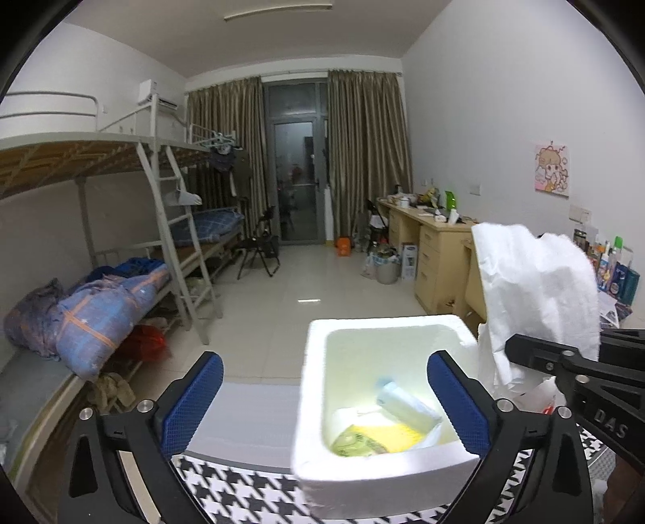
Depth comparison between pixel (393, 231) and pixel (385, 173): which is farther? Pixel (385, 173)
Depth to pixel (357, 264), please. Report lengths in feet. About 9.9 feet
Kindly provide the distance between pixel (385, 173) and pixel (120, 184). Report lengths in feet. About 11.3 feet
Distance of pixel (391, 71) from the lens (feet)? About 8.7 feet
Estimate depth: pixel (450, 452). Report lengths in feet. About 0.4 feet
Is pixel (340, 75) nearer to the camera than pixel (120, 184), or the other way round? Pixel (120, 184)
